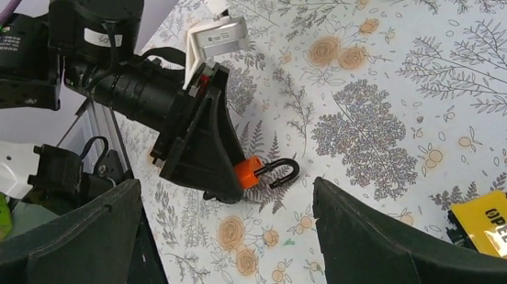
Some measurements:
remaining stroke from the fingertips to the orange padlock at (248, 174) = 12.7 cm
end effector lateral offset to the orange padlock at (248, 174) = right 1.9 cm
